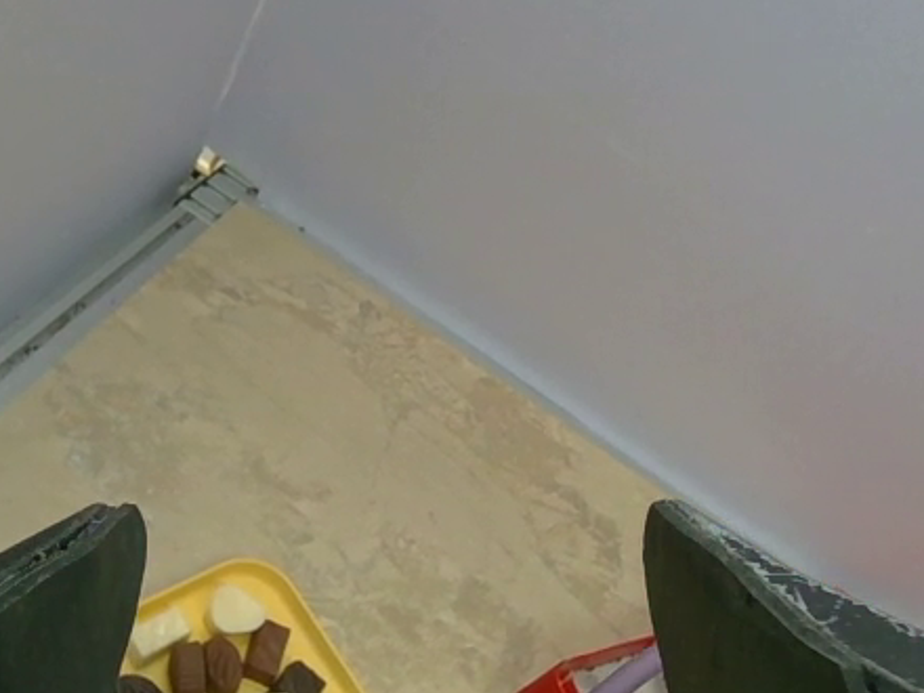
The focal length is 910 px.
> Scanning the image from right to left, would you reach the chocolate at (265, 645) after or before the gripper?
after
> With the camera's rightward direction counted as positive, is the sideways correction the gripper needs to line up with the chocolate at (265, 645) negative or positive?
negative
